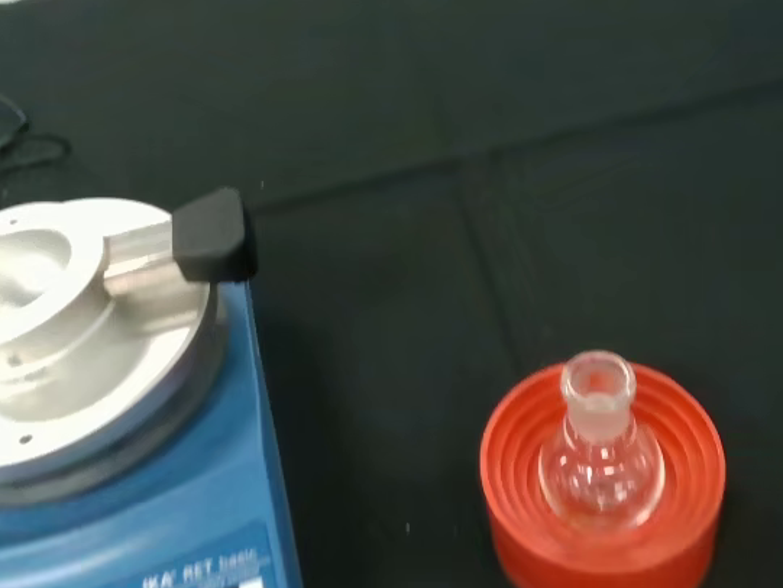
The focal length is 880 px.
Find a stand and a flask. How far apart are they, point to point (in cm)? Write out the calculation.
Stand: at (608, 562), depth: about 32.1 cm
Flask: at (602, 452), depth: about 33.1 cm
Difference in the image plane: about 3.8 cm
Depth difference = 33.1 - 32.1 = 1.0 cm
Distance = sqrt(difference in the image plane^2 + depth difference^2) = sqrt(3.8^2 + 1.0^2) = 3.9 cm
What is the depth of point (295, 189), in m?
0.553
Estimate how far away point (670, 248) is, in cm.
48.4
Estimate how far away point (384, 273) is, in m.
0.496
